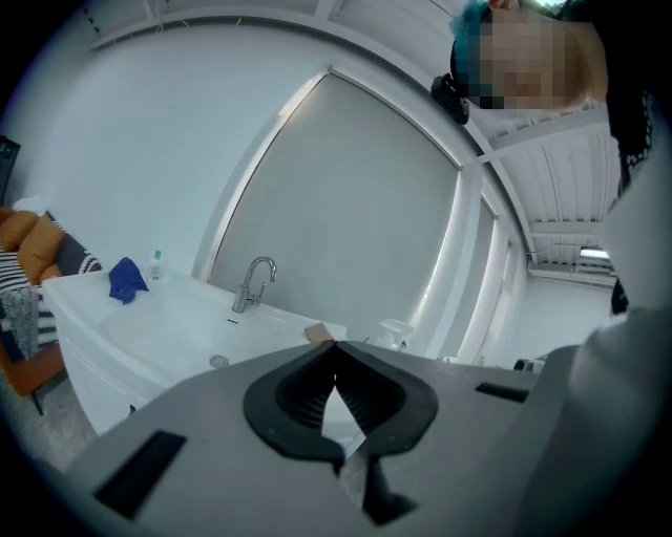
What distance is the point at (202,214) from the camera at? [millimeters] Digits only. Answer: 555
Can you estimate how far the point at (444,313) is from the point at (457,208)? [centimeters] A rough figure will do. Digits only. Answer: 100
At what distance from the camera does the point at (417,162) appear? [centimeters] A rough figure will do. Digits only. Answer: 110
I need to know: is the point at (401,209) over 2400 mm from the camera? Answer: no
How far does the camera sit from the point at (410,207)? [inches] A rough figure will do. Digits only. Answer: 44
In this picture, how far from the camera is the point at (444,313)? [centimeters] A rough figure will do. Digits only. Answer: 111
